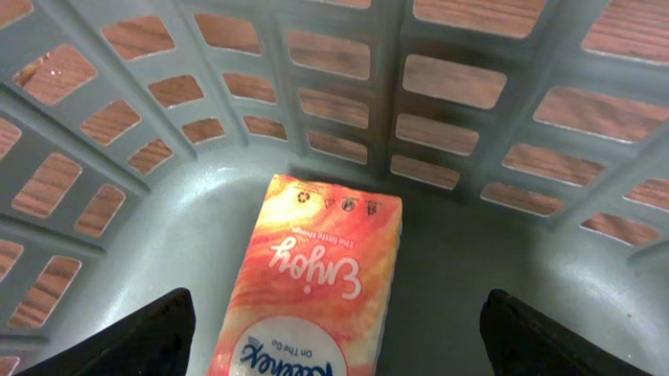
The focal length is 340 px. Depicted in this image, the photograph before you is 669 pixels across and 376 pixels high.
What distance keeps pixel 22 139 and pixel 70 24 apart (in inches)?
1.59

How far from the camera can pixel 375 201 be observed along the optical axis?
0.129 metres

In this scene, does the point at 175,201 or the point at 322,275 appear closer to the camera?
the point at 322,275

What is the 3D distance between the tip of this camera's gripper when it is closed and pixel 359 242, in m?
0.032

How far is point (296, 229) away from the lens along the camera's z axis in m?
0.126

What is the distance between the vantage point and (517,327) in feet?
0.253

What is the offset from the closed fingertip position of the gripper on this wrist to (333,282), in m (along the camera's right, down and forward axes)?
(0.000, -0.002, 0.021)

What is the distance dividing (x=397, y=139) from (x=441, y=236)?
48mm

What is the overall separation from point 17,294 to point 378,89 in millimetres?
148

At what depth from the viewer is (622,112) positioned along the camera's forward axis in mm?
204

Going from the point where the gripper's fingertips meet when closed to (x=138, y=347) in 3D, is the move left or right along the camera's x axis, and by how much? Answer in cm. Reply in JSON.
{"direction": "left", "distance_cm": 4.1}

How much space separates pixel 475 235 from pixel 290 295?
0.274 ft

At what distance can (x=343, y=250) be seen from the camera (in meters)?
0.121

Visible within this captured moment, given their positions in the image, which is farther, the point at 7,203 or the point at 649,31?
the point at 649,31

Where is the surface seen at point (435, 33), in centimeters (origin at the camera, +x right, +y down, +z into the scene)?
(2.6, -4.1, 9.0)

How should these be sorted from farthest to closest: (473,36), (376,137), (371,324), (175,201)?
1. (175,201)
2. (376,137)
3. (371,324)
4. (473,36)

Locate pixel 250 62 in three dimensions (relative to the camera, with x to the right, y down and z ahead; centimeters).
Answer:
(-3.3, -4.8, 12.7)

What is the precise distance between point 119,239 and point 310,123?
100 millimetres

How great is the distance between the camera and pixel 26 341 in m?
0.129

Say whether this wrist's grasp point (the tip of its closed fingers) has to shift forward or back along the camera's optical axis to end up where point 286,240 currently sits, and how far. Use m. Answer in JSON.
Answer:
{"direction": "forward", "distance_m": 0.030}

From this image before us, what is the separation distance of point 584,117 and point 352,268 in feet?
0.601

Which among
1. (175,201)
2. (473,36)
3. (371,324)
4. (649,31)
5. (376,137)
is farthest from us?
(649,31)

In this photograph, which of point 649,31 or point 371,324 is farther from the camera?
point 649,31

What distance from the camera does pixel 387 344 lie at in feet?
0.442

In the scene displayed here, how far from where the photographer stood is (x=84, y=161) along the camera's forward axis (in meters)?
0.128

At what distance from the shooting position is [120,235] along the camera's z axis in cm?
15.1

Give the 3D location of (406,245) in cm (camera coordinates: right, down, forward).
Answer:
(3.0, 2.5, 14.9)
